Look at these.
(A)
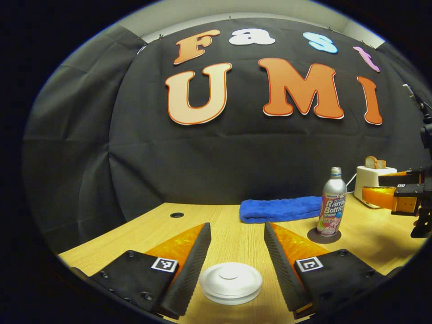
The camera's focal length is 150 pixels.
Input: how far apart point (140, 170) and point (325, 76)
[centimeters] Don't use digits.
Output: one hundred one centimetres
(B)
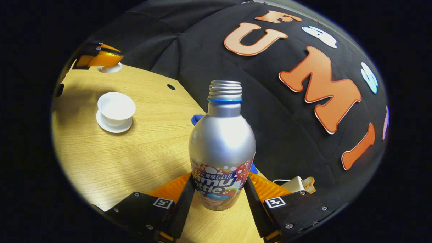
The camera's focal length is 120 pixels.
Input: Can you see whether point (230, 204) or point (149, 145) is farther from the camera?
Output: point (149, 145)
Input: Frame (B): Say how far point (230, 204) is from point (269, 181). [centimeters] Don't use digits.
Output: seven centimetres
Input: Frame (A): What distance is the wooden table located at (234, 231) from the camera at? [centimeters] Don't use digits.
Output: thirty-seven centimetres
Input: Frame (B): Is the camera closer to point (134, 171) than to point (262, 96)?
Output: yes
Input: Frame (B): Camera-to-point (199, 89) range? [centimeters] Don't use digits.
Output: sixty-two centimetres
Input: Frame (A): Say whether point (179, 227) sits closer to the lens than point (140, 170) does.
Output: yes
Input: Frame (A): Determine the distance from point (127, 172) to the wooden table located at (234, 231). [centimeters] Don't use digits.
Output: fifty-nine centimetres
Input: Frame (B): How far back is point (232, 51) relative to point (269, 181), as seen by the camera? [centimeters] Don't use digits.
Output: thirty-eight centimetres
